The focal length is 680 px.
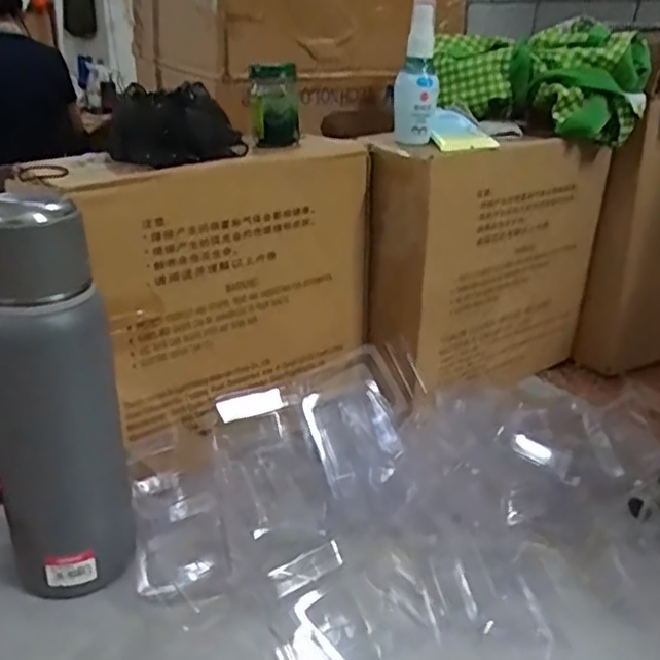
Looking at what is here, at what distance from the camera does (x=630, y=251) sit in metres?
0.769

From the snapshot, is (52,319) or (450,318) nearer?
(52,319)

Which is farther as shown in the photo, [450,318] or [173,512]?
[450,318]

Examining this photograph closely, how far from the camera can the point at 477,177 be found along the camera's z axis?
2.049ft

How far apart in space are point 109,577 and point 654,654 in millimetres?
377

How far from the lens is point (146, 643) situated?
0.452 meters

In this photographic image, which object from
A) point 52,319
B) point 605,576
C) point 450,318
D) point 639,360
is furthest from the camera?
point 639,360

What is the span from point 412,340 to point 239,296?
0.179 m

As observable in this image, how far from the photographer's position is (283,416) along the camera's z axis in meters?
0.591

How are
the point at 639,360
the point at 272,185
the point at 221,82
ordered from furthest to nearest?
the point at 639,360
the point at 221,82
the point at 272,185

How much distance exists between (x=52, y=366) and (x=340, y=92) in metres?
0.525

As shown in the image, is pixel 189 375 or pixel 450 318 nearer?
pixel 189 375

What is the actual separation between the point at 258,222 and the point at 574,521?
35.5 centimetres

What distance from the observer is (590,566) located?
0.517 m

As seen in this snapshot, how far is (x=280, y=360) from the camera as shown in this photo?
643 mm

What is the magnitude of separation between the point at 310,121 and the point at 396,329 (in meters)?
0.306

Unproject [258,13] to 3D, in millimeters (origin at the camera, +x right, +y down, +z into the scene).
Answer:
(-80, -354, 766)

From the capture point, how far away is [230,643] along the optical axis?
1.494 ft

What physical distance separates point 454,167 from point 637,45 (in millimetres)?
251

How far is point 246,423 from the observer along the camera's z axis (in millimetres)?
611

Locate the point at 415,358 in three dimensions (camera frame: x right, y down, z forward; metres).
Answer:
(0.084, 0.028, 0.670)

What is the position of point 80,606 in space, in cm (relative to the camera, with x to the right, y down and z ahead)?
(-17.6, 19.5, 48.3)

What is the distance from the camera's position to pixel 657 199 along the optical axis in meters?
0.762
